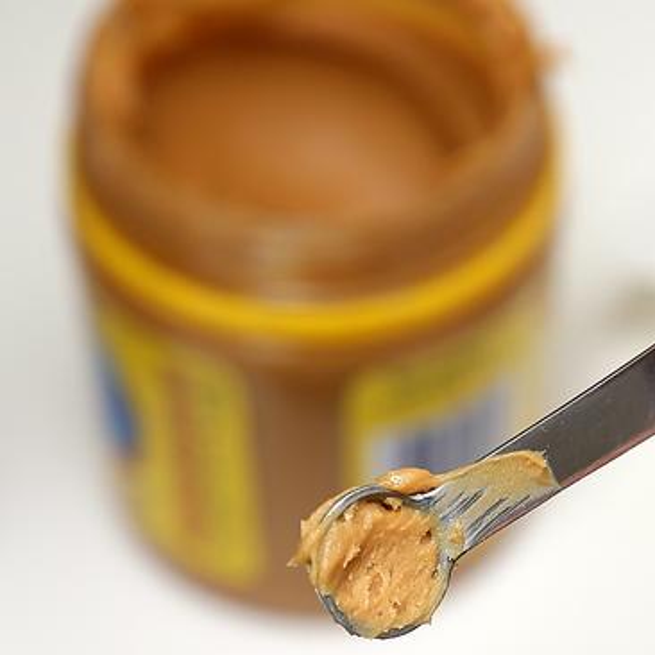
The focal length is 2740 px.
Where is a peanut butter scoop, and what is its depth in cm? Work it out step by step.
Position in the image: (408, 537)
Opposite edges: (319, 591), (544, 459)
Size in pixels = √((544 − 319)² + (591 − 459)²) = 261 px
Physical size ≈ 3.0 cm
Distance = focal length × physical size ÷ size in pixels = 2740 × 3.0 ÷ 261 = 31.5 cm
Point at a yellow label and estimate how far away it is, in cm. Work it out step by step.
Position in the image: (183, 450)
Opposite edges: (104, 303), (240, 586)
Size in pixels = √((240 − 104)² + (586 − 303)²) = 314 px
Physical size ≈ 4.9 cm
Distance = focal length × physical size ÷ size in pixels = 2740 × 4.9 ÷ 314 = 42.8 cm
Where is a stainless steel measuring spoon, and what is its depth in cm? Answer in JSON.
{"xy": [629, 403], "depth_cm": 31.0}
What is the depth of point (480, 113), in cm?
43.8
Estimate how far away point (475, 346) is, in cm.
42.0
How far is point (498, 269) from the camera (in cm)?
41.4
